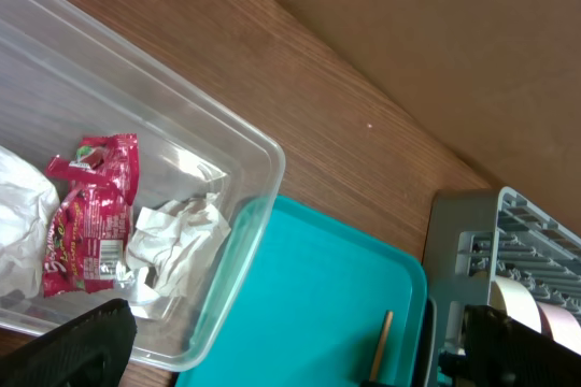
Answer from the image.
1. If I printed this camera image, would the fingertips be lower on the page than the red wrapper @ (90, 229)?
yes
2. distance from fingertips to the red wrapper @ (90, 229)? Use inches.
10.1
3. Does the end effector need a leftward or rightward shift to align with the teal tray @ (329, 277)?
right
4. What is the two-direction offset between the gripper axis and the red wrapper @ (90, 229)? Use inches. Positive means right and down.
[-6.8, 3.1]
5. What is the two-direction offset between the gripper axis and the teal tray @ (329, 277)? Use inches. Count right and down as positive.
[1.4, 8.1]
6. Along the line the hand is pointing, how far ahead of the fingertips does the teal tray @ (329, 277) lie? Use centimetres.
26.8
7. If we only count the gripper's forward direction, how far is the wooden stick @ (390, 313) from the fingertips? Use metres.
0.279
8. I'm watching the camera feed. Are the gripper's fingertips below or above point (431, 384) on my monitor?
above
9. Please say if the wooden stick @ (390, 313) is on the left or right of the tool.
right
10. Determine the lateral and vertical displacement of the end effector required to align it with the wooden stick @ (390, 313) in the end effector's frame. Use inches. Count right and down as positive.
[4.7, 10.9]
